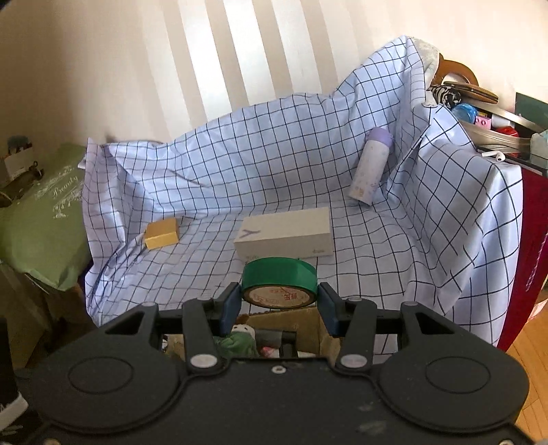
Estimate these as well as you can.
Need to know the nearer one: pixel (458, 41) or pixel (438, 147). Tell me briefly.
Answer: Between pixel (438, 147) and pixel (458, 41), the nearer to the camera turns out to be pixel (438, 147).
In three-dimensional space, how far apart are pixel (357, 306) and pixel (438, 235)? Answer in cm. Tell me briefly.
Answer: Measured in 3D, the distance from pixel (357, 306) to pixel (438, 235) is 33.4 centimeters.
How much distance separates the camera from pixel (438, 235)? Answer in cm. Tell me briefly.
Answer: The range from the camera to pixel (438, 235) is 34.2 centimeters.
i need the depth for pixel (70, 276)
Answer in cm. Tell me briefly.
Answer: From the lens, pixel (70, 276) is about 39.9 centimeters away.
